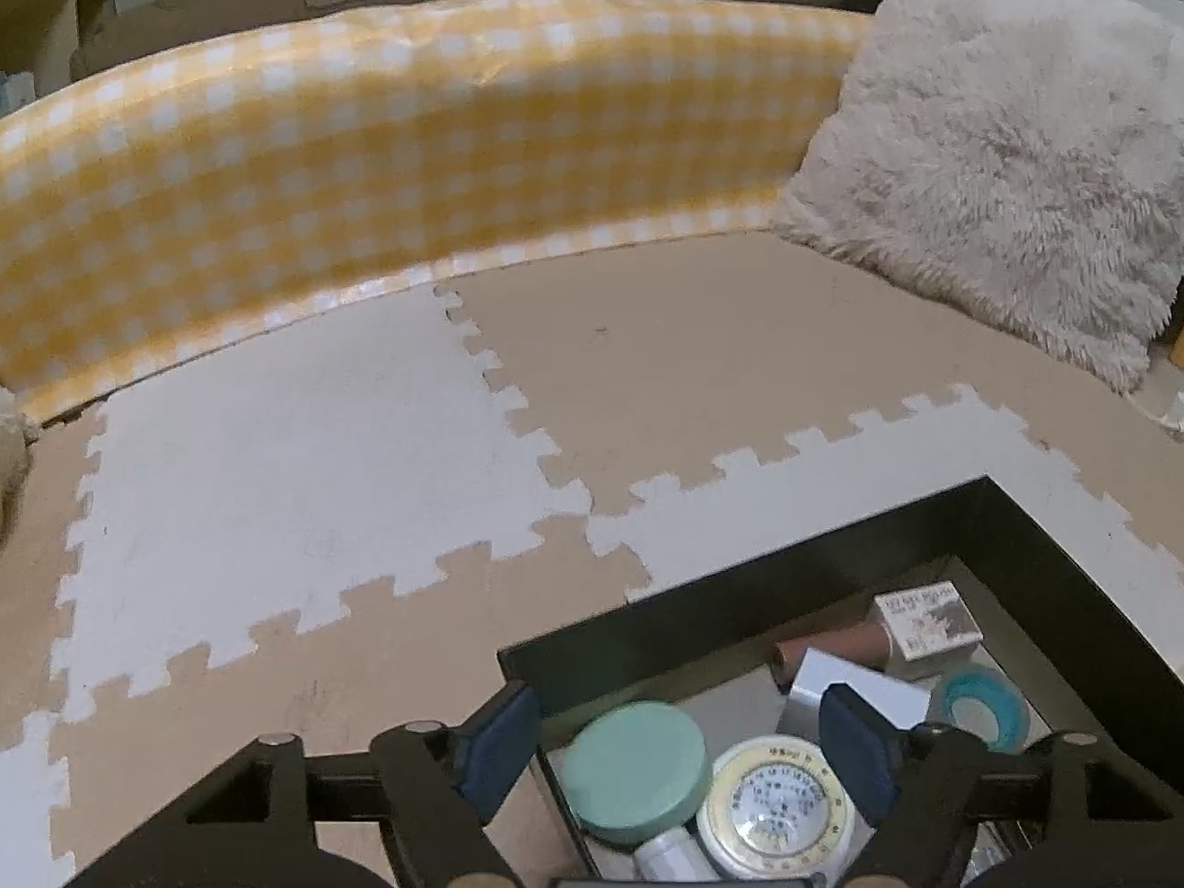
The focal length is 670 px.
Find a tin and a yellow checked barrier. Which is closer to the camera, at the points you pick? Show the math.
Tin: pixel (636, 770), depth ~ 20.0 cm
Yellow checked barrier: pixel (322, 146), depth ~ 33.6 cm
Compare the depths: 20.0 < 33.6
Closer: tin
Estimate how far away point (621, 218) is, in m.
0.525
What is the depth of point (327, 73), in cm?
29.9
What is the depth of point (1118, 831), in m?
0.062
